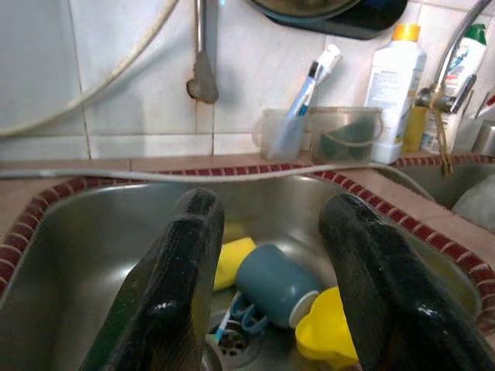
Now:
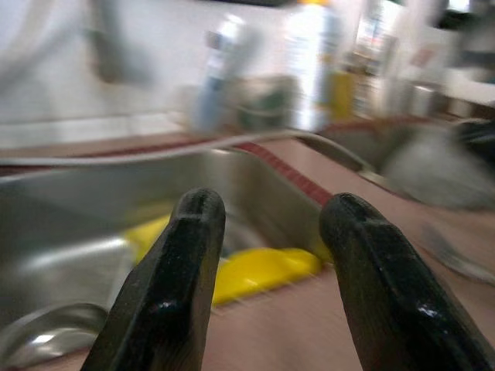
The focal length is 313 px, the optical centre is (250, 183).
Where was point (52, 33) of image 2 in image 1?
[157, 51]
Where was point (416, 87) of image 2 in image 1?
[489, 127]
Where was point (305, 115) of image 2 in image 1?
[385, 148]
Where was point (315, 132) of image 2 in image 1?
[391, 165]
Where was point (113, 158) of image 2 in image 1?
[200, 177]
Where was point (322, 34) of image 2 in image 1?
[414, 70]
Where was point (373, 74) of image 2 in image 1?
[451, 111]
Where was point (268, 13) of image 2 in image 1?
[355, 44]
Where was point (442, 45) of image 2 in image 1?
out of view
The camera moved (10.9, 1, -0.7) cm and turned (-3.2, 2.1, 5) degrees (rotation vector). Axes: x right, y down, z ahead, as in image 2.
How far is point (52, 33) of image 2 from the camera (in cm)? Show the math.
Match in image 1: (157, 51)
Lens distortion: small
Corrected for the turn = (157, 51) rotated by (3.2, -2.1, -5) degrees = (129, 38)
Disparity in x = 129 - 52 = 77 px
Pixels from centre = 129 - 250 = -121 px
Depth = (focal length * move right - pixels from centre * move ahead) / disparity = (313 * 10.9 - (-121) * (-0.7)) / 77 = (3411.7 - 84.7) / 77 = 3327 / 77 = 43.2 cm
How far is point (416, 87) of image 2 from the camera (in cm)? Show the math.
Match in image 1: (489, 127)
Lens distortion: small
Corrected for the turn = (489, 127) rotated by (3.2, -2.1, -5) degrees = (468, 91)
Disparity in x = 468 - 416 = 52 px
Pixels from centre = 468 - 250 = 218 px
Depth = (focal length * move right - pixels from centre * move ahead) / disparity = (313 * 10.9 - 218 * (-0.7)) / 52 = (3411.7 - (-152.6)) / 52 = 3564.3 / 52 = 68.5 cm
